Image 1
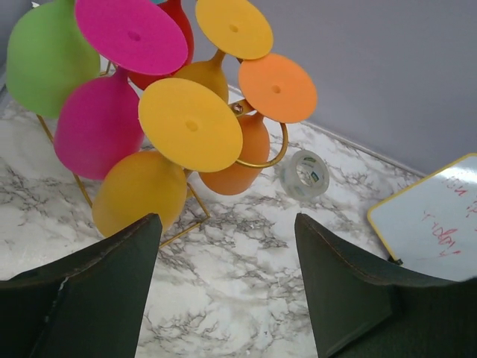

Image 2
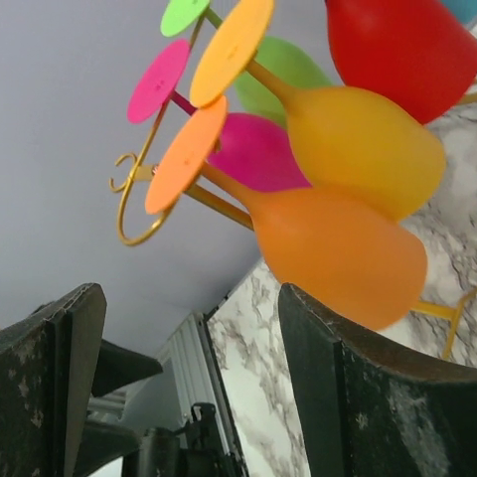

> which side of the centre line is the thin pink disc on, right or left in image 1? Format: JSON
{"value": "left"}
